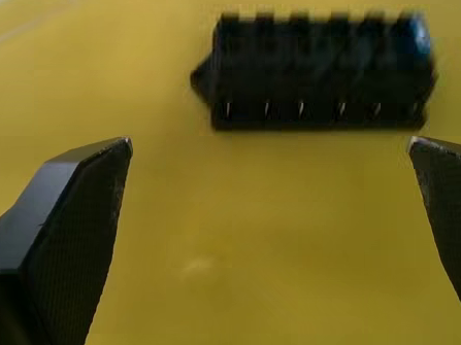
(1) Quick check: width of the small black slotted fuse box near 297,72? [centimeters]
Solution: 5
(2) What depth would a depth sensor at the camera report for the small black slotted fuse box near 297,72? [centimeters]
Solution: 17
(3) Sanity check: how long is the small black slotted fuse box near 297,72 really? [centimeters]
Solution: 10
